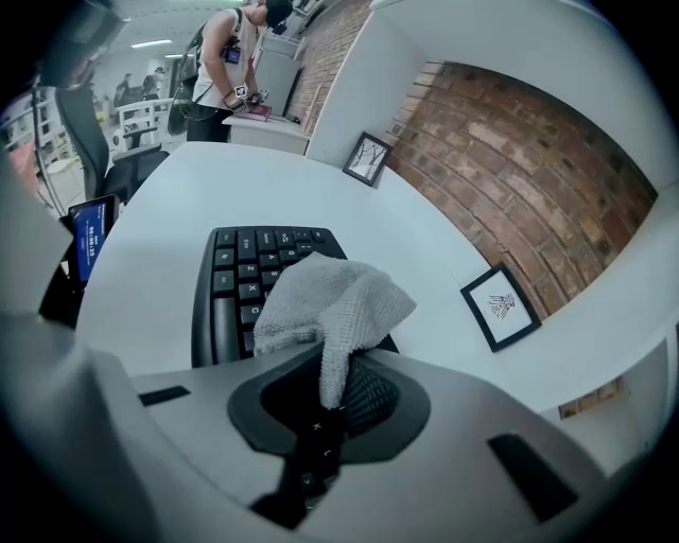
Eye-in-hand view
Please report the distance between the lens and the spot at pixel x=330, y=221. 10.3 in
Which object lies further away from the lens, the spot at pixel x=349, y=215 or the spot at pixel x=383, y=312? The spot at pixel x=349, y=215
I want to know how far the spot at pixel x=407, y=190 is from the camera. 16.8 in
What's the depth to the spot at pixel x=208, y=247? 5.2 in
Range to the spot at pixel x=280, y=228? 6.9 in
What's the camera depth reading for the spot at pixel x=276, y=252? 6.1 in
